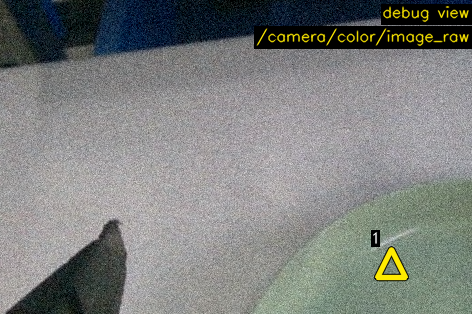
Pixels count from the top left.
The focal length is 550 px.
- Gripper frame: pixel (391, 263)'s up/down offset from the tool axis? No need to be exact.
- Down 7 cm
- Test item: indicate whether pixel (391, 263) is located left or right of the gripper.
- Right
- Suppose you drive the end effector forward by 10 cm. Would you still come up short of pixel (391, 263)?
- Nope
